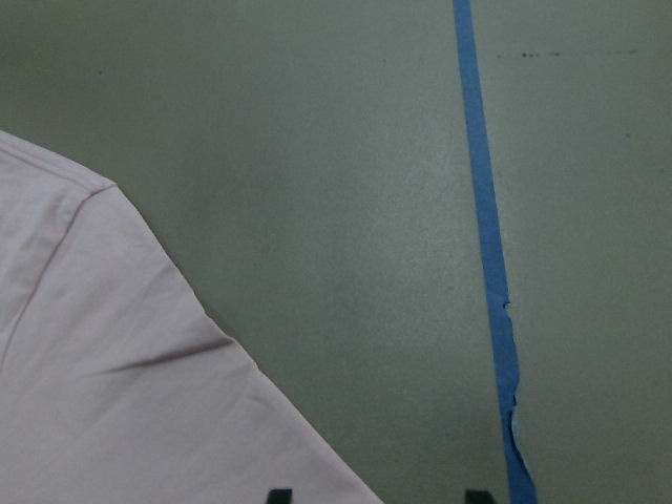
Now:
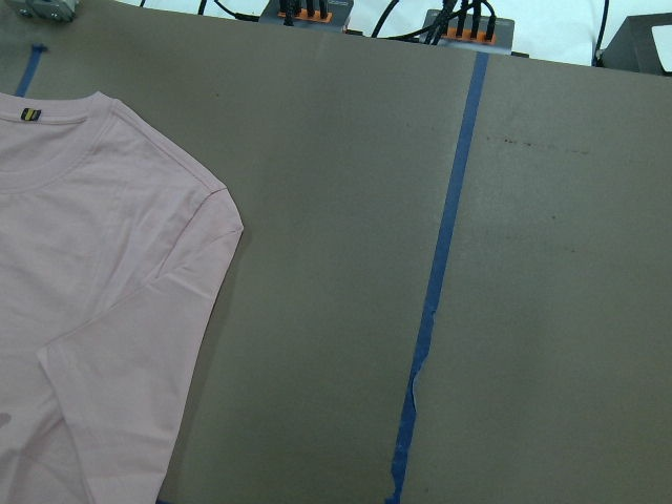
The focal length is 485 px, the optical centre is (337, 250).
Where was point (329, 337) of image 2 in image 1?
[341, 388]
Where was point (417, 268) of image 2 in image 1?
[457, 244]
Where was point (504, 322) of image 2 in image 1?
[620, 298]
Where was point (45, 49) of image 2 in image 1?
out of view
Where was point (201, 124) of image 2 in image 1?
[68, 104]
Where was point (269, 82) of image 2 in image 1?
[169, 36]
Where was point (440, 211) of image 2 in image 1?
[465, 158]
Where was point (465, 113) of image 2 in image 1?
[458, 33]
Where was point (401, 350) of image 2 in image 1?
[472, 381]
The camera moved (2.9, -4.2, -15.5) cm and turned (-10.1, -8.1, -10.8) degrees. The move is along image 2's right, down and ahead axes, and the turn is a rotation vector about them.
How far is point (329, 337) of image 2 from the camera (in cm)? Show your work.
Match in image 1: (341, 388)
Lens distortion: small
With the camera's turn undone = (341, 388) rotated by (10.1, 8.1, 10.8) degrees = (391, 305)
Shift in x = 391 − 329 = 62 px
Pixels from centre = 391 − 337 = 54 px
Depth = (focal length × move right − pixels from centre × move ahead) ÷ shift = (485 × 2.9 − 54 × (-15.5)) ÷ 62 = (1406.5 − (-837)) ÷ 62 = 2243.5 ÷ 62 = 36.2 cm
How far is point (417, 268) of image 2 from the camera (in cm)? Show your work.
Match in image 1: (457, 244)
Lens distortion: small
With the camera's turn undone = (457, 244) rotated by (10.1, 8.1, 10.8) degrees = (542, 186)
Shift in x = 542 − 417 = 125 px
Pixels from centre = 542 − 337 = 205 px
Depth = (focal length × move right − pixels from centre × move ahead) ÷ shift = (485 × 2.9 − 205 × (-15.5)) ÷ 125 = (1406.5 − (-3177.5)) ÷ 125 = 4584 ÷ 125 = 36.7 cm
